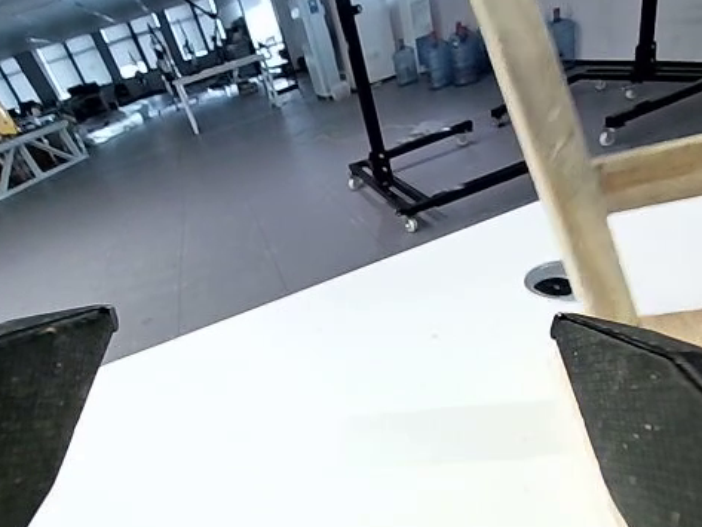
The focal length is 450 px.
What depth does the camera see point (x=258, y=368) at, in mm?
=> Its depth is about 362 millimetres.
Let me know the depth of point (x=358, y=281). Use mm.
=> Close to 437 millimetres.
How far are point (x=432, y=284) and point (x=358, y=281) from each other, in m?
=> About 0.074 metres apart.
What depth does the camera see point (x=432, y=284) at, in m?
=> Looks like 0.402 metres.
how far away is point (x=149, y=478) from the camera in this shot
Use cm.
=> I'd say 29.1 centimetres.
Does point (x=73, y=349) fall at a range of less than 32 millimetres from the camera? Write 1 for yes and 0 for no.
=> 0
